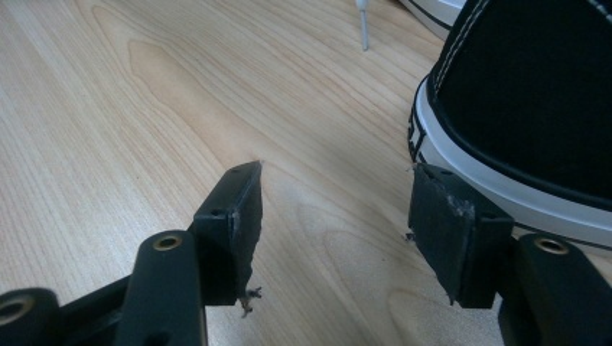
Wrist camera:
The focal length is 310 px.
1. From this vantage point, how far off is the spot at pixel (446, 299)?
10.2 cm
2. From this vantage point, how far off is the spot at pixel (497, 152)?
8.7 cm
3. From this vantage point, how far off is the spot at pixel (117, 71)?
17.9 cm
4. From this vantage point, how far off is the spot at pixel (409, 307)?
10.2 cm
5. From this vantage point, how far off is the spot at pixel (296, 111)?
14.9 cm
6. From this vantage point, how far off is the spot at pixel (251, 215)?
8.6 cm
